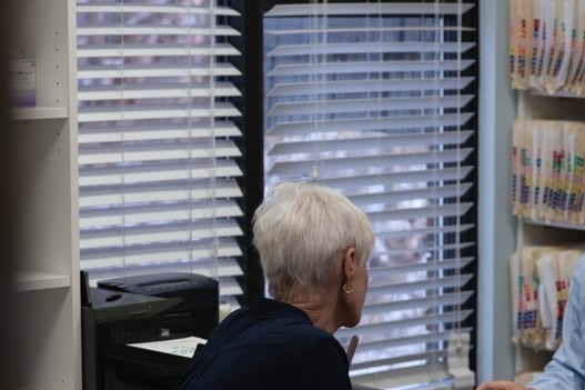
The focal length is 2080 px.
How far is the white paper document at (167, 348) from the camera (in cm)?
459.1
